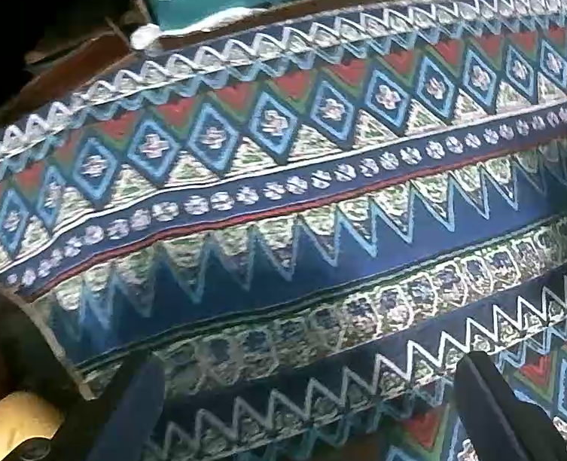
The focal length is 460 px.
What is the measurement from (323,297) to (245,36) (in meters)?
0.172

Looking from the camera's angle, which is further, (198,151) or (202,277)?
(198,151)

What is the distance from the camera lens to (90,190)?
238 mm

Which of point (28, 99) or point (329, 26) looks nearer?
point (329, 26)

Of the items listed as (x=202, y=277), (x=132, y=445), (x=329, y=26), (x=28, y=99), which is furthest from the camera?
(x=28, y=99)

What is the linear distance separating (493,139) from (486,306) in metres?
0.110

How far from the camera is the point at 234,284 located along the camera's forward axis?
0.223 m

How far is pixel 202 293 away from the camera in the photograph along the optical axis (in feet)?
0.716

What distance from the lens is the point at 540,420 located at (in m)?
0.078

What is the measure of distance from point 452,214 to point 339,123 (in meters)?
0.085

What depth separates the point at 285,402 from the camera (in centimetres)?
20.2

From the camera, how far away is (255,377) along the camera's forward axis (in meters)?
0.204

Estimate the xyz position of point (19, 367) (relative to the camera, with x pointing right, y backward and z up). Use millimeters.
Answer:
(-128, -190, -66)

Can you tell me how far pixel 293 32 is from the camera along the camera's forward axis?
27.5 centimetres

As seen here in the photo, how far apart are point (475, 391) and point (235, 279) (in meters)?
0.146

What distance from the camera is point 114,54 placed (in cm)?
60.2

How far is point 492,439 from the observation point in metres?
0.083

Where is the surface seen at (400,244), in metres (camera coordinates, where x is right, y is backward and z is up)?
(0.063, -0.243, -0.007)

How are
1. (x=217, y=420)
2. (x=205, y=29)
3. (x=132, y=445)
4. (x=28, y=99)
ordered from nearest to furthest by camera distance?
(x=132, y=445) → (x=217, y=420) → (x=205, y=29) → (x=28, y=99)

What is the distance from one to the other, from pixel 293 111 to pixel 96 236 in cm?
13.2

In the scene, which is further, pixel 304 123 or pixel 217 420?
pixel 304 123

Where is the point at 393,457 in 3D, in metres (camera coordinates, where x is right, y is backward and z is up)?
(0.051, -0.194, -0.107)

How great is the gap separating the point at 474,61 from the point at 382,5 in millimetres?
74
